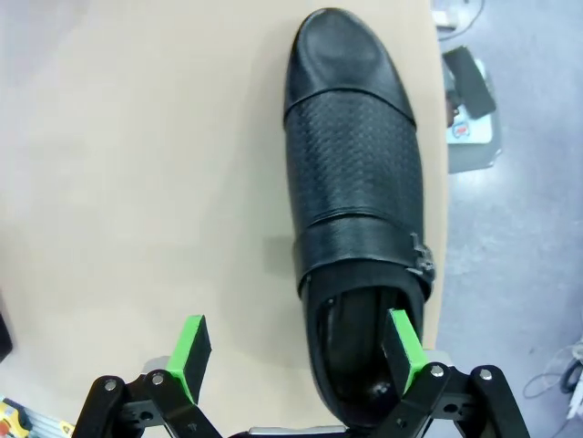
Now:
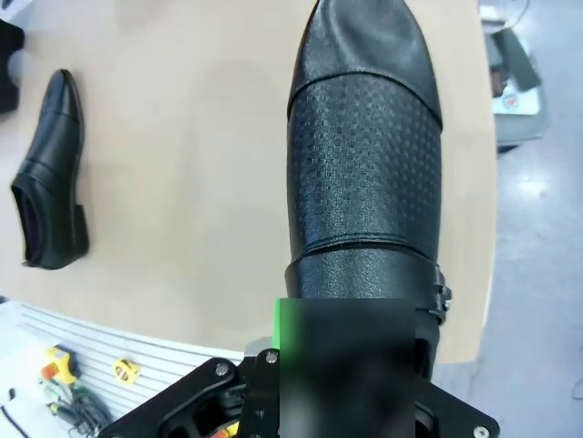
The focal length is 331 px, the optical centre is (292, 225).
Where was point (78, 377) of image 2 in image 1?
[30, 429]
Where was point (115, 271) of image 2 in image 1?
[39, 371]
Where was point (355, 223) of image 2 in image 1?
moved
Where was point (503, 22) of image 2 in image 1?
[454, 27]
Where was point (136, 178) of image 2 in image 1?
[36, 288]
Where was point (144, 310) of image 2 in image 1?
[74, 409]
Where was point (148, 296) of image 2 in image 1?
[75, 398]
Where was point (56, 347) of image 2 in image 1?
[4, 401]
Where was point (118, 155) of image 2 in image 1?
[16, 260]
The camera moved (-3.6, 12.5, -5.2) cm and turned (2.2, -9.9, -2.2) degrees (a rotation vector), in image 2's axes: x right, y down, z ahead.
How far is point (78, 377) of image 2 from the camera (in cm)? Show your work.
Match in image 1: (30, 429)
Lens distortion: too large to triangulate
Estimated depth ≈ 67.0 cm
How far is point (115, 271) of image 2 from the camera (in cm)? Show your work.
Match in image 1: (39, 371)
Lens distortion: too large to triangulate
Estimated depth ≈ 39.9 cm
